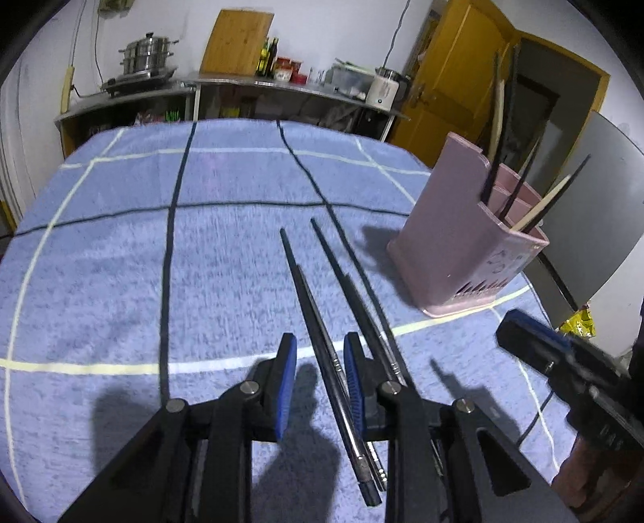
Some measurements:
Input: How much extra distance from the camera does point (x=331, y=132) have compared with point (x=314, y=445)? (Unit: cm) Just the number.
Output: 33.1
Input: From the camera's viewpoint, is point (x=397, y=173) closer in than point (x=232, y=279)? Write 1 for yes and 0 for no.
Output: 0
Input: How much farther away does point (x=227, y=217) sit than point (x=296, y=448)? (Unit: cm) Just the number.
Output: 10.2
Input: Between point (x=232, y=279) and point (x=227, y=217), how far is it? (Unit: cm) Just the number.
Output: 7.3
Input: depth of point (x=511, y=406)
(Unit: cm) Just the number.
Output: 16.3
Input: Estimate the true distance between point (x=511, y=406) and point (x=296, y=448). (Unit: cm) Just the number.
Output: 21.2
